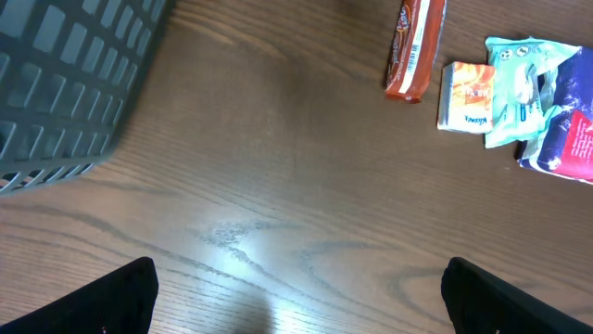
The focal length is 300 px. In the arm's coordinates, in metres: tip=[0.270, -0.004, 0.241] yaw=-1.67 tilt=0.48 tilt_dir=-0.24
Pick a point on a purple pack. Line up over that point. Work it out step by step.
Purple pack: pixel (557, 154)
Where the gripper would land: (282, 200)
Offset right in the image ≈ 0.280 m
Offset up in the image ≈ 0.053 m
Image right, in the arm's axes = (cos(yaw), sin(yaw)) = (cos(-1.67), sin(-1.67)) = (-0.099, -0.995)
Image up, in the arm's axes = (-sin(yaw), cos(yaw)) = (0.995, -0.099)
Move = offset right · image right + offset up · image up = 0.280 · (-0.099, -0.995) + 0.053 · (0.995, -0.099) = (0.025, -0.284) m
New position = tip + move = (0.270, -0.004) + (0.025, -0.284) = (0.295, -0.288) m
Length of the move = √(0.025² + (-0.284)²) = 0.285 m
Lined up to begin with (within 0.02 m)? 0.285 ≥ 0.02, so no
